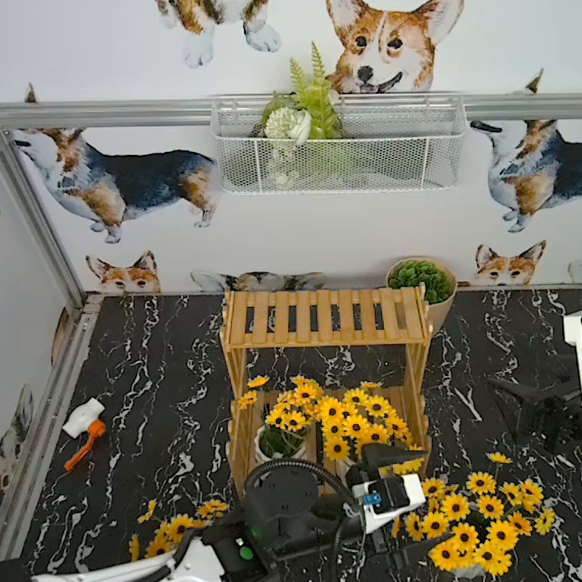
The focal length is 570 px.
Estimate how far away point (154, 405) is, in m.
1.060
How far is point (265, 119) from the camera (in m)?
0.881
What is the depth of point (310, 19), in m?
0.859
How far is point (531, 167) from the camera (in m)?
1.069
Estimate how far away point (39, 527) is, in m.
0.915
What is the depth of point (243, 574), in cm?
58.1
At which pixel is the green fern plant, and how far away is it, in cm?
(306, 112), 83.3 cm
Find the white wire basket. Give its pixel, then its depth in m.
(418, 147), 0.870 m
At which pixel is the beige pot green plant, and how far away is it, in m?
(438, 281), 1.110 m
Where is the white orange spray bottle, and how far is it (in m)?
(87, 421), 1.006 m
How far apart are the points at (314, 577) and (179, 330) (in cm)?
58.1
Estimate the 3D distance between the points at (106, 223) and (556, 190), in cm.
89.1
